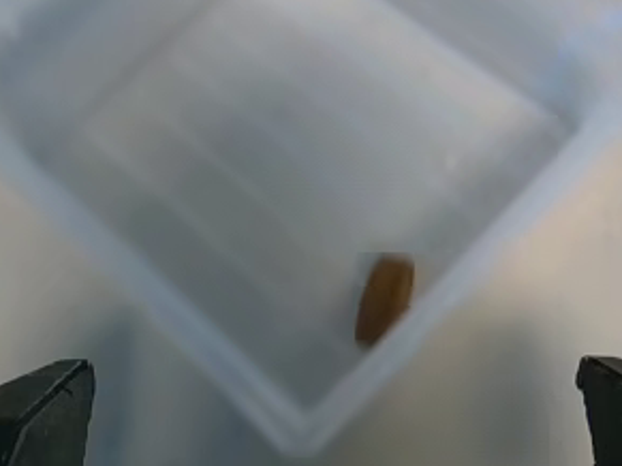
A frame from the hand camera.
The picture puts the spot at column 125, row 148 at a depth of 7.6 in.
The picture puts the medicine @ column 383, row 298 at a depth of 6.6 in.
The picture puts the spot at column 481, row 409 at a depth of 6.2 in.
The picture puts the spot at column 216, row 394 at a depth of 6.5 in.
The picture puts the spot at column 428, row 379 at a depth of 6.4 in.
The picture puts the spot at column 580, row 255 at a depth of 6.7 in.
The camera sees the spot at column 362, row 50 at a depth of 7.9 in.
The spot at column 428, row 379 and the medicine @ column 383, row 298 are 0.7 in apart.
